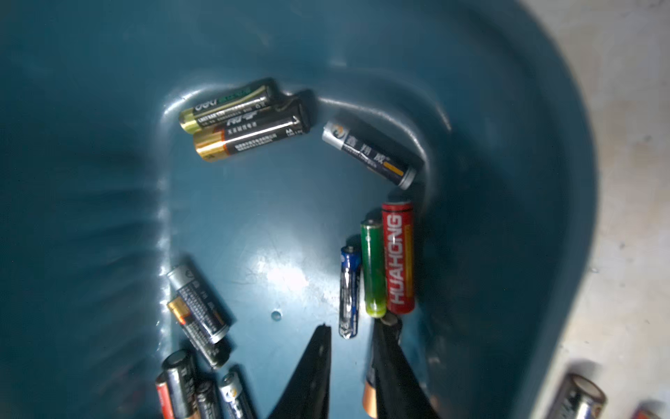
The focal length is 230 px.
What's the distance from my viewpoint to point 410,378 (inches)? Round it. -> 3
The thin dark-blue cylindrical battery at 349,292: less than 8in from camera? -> Yes.
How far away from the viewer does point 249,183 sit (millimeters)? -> 113
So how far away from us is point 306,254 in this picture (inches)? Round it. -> 5
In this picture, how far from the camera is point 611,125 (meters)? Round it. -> 0.10
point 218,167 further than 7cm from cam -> Yes.
